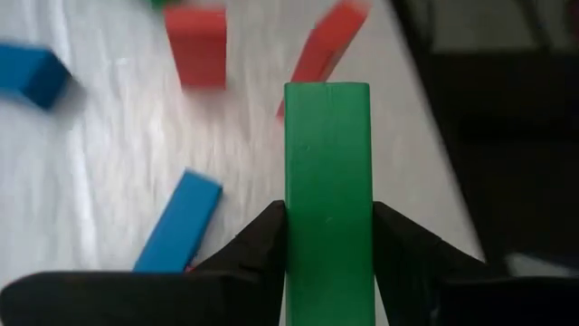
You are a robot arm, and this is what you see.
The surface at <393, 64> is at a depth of 24.5 centimeters.
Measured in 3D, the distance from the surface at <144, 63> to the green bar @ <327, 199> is 17.2 centimeters.
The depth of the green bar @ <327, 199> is 9.7 centimeters.
